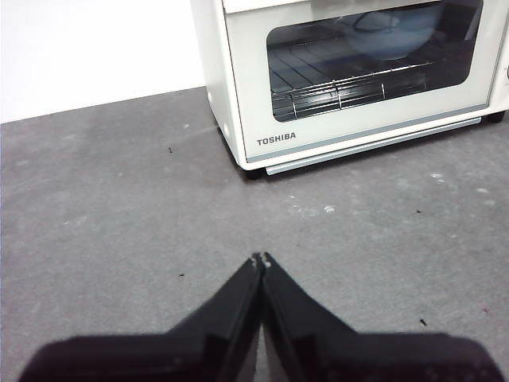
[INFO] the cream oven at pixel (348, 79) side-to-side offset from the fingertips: 8.8cm to the right
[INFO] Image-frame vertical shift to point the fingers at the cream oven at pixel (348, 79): Up
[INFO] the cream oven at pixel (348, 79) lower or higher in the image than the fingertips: Higher
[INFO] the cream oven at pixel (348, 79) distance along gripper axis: 27.5cm
